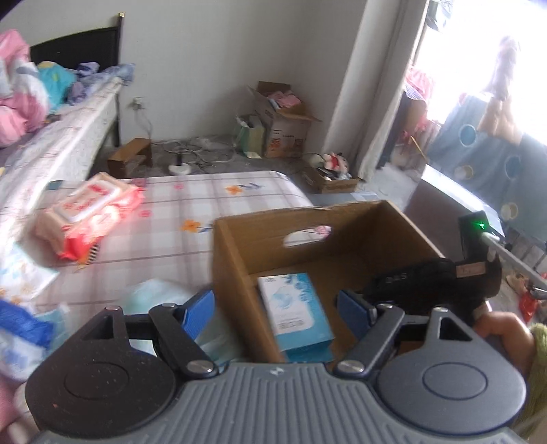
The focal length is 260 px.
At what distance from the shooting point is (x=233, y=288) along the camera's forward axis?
0.752ft

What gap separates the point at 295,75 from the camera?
5.467ft

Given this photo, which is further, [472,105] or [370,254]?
[472,105]

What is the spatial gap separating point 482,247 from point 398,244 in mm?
183

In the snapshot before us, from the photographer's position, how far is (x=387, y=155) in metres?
1.892

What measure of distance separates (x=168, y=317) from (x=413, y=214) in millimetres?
1307

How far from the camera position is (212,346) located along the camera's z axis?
0.602 ft

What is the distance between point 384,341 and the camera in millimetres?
71

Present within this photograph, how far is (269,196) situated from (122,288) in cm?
33.7

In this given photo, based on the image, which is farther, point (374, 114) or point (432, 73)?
point (432, 73)

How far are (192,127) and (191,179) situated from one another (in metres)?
1.417

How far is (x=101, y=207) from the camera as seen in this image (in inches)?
13.06

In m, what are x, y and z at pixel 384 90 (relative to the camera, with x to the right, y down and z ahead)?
(0.669, -0.887, 1.300)

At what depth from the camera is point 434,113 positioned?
1.994m

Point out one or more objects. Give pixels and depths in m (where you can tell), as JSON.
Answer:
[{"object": "carton", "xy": [287, 126], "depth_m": 1.593}, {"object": "cardboard box", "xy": [369, 239], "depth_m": 0.426}, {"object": "yellow-green sleeve", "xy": [540, 359]}, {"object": "green light", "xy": [481, 225], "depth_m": 0.207}]

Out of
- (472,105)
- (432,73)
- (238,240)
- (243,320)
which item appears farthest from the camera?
(432,73)

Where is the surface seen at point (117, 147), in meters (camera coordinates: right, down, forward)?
(-1.162, -0.619, 1.508)

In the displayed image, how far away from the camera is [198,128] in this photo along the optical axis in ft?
5.622
